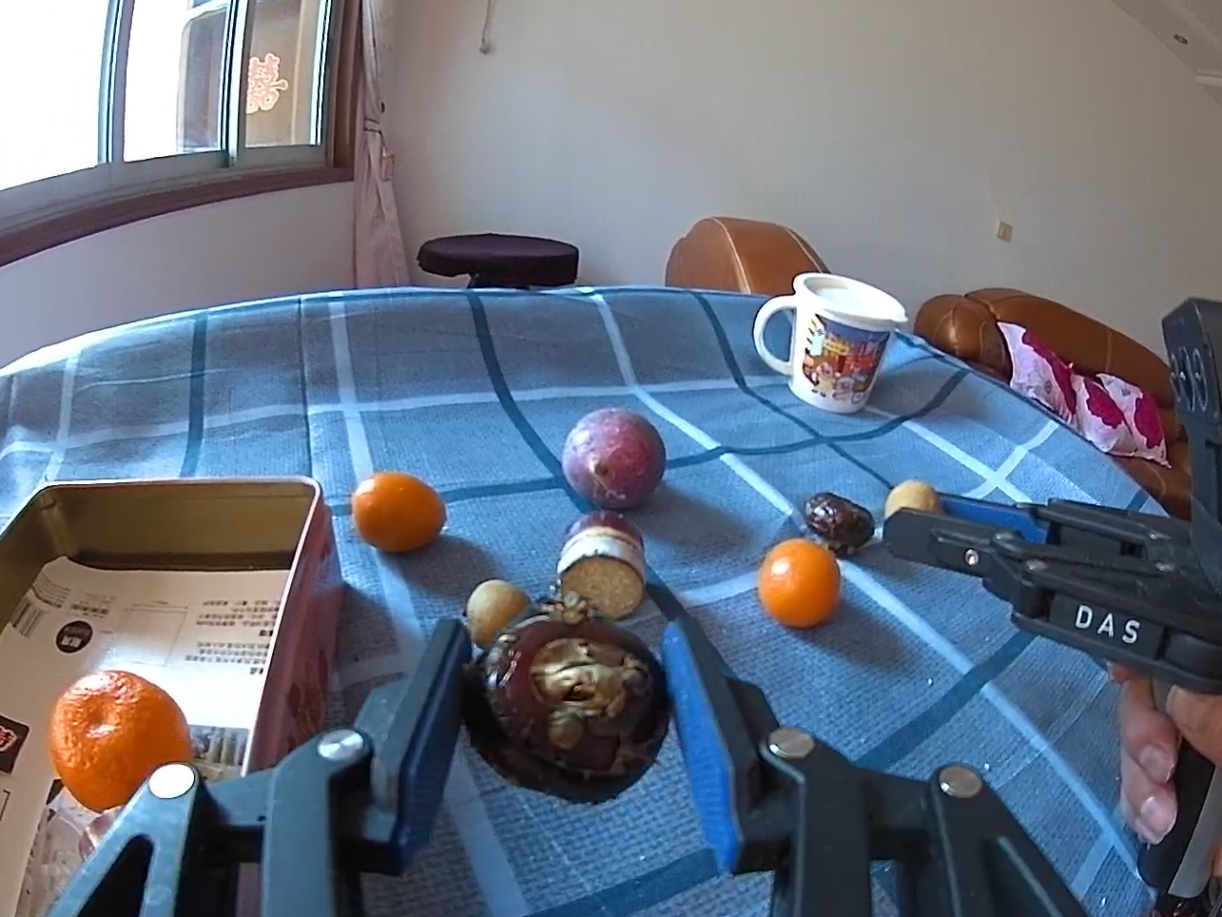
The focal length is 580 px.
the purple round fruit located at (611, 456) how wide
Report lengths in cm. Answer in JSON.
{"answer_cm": 5.0}
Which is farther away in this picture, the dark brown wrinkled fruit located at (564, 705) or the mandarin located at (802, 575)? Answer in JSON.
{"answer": "mandarin"}
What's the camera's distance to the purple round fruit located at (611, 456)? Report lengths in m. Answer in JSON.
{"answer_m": 0.277}
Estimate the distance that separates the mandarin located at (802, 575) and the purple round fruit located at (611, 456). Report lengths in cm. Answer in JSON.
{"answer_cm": 10.6}
